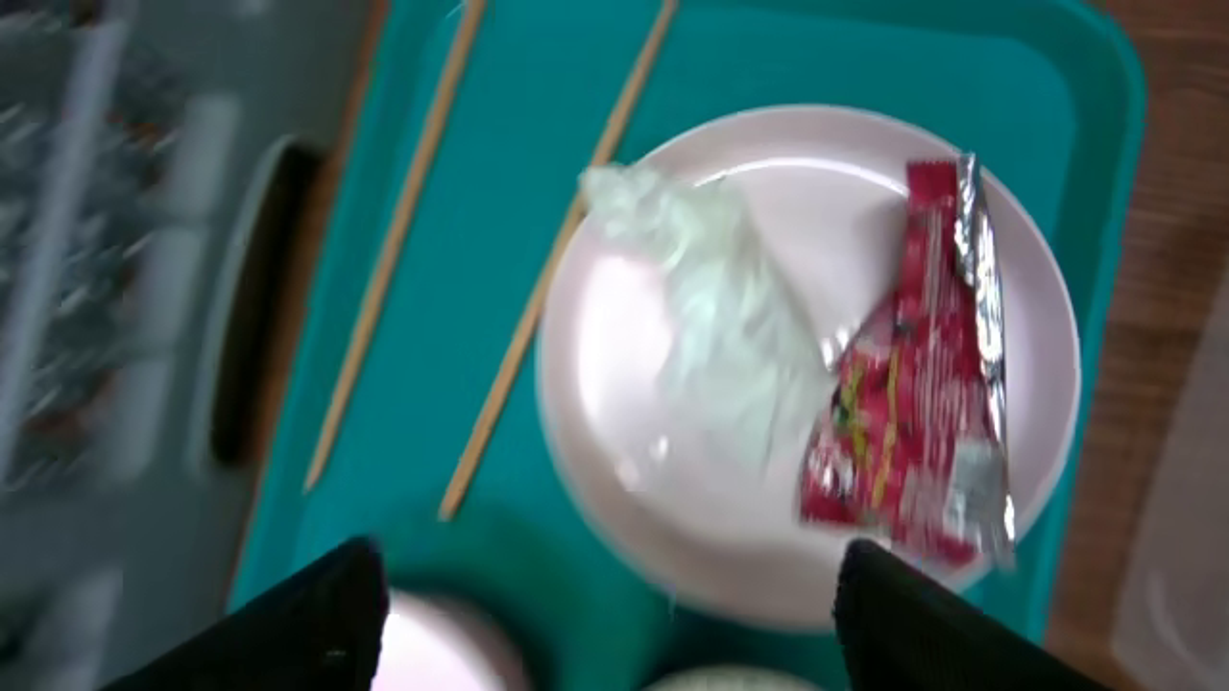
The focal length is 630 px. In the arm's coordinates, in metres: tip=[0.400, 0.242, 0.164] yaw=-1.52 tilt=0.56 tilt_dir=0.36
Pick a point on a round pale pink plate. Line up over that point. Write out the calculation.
Round pale pink plate: at (694, 519)
Where the gripper would land: (684, 469)
Gap right in the picture ≈ 0.004 m
Gap up in the picture ≈ -0.018 m
Picture right, in the arm's axes = (cos(yaw), sin(yaw)) = (cos(-1.52), sin(-1.52)) = (0.051, -0.999)
Picture up, in the arm's axes = (-sin(yaw), cos(yaw)) = (0.999, 0.051)
Move = gap right × picture right + gap up × picture up = 0.004 × (0.051, -0.999) + (-0.018) × (0.999, 0.051) = (-0.018, -0.005) m
New position = tip + move = (0.400, 0.242) + (-0.018, -0.005) = (0.382, 0.237) m
Length of the move = √((-0.018)² + (-0.005)²) = 0.019 m
Already lined up (within 0.02 m)? 0.019 < 0.02, so yes
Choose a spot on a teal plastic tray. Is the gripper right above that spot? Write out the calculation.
Teal plastic tray: at (1009, 73)
Where the gripper would land: (684, 469)
Gap right in the picture ≈ 0.127 m
Gap up in the picture ≈ 0.156 m
Picture right, in the arm's axes = (cos(yaw), sin(yaw)) = (cos(-1.52), sin(-1.52)) = (0.051, -0.999)
Picture up, in the arm's axes = (-sin(yaw), cos(yaw)) = (0.999, 0.051)
Move = gap right × picture right + gap up × picture up = 0.127 × (0.051, -0.999) + 0.156 × (0.999, 0.051) = (0.162, -0.119) m
New position = tip + move = (0.400, 0.242) + (0.162, -0.119) = (0.562, 0.123) m
Length of the move = √(0.162² + (-0.119)²) = 0.201 m
Lined up (within 0.02 m)? 0.201 ≥ 0.02, so no
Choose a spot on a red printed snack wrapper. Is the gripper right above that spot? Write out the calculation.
Red printed snack wrapper: at (907, 461)
Where the gripper would land: (684, 469)
Gap right in the picture ≈ 0.079 m
Gap up in the picture ≈ 0.006 m
Picture right, in the arm's axes = (cos(yaw), sin(yaw)) = (cos(-1.52), sin(-1.52)) = (0.051, -0.999)
Picture up, in the arm's axes = (-sin(yaw), cos(yaw)) = (0.999, 0.051)
Move = gap right × picture right + gap up × picture up = 0.079 × (0.051, -0.999) + 0.006 × (0.999, 0.051) = (0.010, -0.079) m
New position = tip + move = (0.400, 0.242) + (0.010, -0.079) = (0.410, 0.163) m
Length of the move = √(0.010² + (-0.079)²) = 0.080 m
Lined up (within 0.02 m)? 0.080 ≥ 0.02, so no
